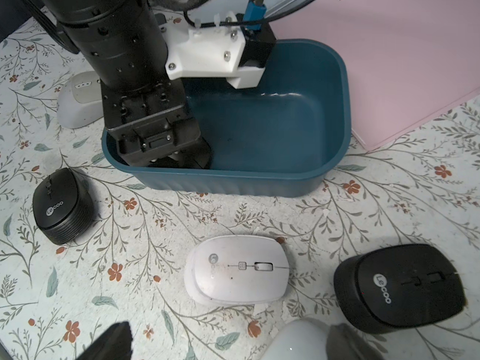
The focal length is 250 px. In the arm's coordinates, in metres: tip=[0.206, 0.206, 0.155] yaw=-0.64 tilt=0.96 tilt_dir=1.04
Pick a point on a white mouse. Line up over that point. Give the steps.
White mouse: pixel (236, 271)
Where the gripper would land: (257, 337)
Gap right in the image ≈ -0.014 m
Gap up in the image ≈ 0.047 m
Image right, in the arm's axes = (cos(yaw), sin(yaw)) = (cos(-0.64), sin(-0.64)) = (0.802, -0.597)
Image up, in the arm's axes = (-sin(yaw), cos(yaw)) = (0.597, 0.802)
Move = gap right * image right + gap up * image up = -0.014 * (0.802, -0.597) + 0.047 * (0.597, 0.802) = (0.017, 0.046) m
Goal = tip + move = (0.206, 0.206) + (0.017, 0.046) = (0.223, 0.252) m
Distance to move = sqrt(0.017^2 + 0.046^2) = 0.049 m
Already lined up (within 0.02 m)? 0.049 >= 0.02, so no
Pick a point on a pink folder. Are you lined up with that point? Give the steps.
Pink folder: pixel (431, 38)
Where the gripper would land: (257, 337)
Gap right in the image ≈ 0.238 m
Gap up in the image ≈ 0.315 m
Image right, in the arm's axes = (cos(yaw), sin(yaw)) = (cos(-0.64), sin(-0.64)) = (0.802, -0.597)
Image up, in the arm's axes = (-sin(yaw), cos(yaw)) = (0.597, 0.802)
Move = gap right * image right + gap up * image up = 0.238 * (0.802, -0.597) + 0.315 * (0.597, 0.802) = (0.379, 0.111) m
Goal = tip + move = (0.206, 0.206) + (0.379, 0.111) = (0.585, 0.317) m
Distance to move = sqrt(0.379^2 + 0.111^2) = 0.395 m
Lined up (within 0.02 m)? 0.395 >= 0.02, so no
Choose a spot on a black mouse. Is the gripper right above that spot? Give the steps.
Black mouse: pixel (396, 286)
Where the gripper would land: (257, 337)
Gap right in the image ≈ 0.112 m
Gap up in the image ≈ 0.034 m
Image right, in the arm's axes = (cos(yaw), sin(yaw)) = (cos(-0.64), sin(-0.64)) = (0.802, -0.597)
Image up, in the arm's axes = (-sin(yaw), cos(yaw)) = (0.597, 0.802)
Move = gap right * image right + gap up * image up = 0.112 * (0.802, -0.597) + 0.034 * (0.597, 0.802) = (0.110, -0.040) m
Goal = tip + move = (0.206, 0.206) + (0.110, -0.040) = (0.316, 0.166) m
Distance to move = sqrt(0.110^2 + (-0.040)^2) = 0.117 m
Lined up (within 0.02 m)? 0.117 >= 0.02, so no
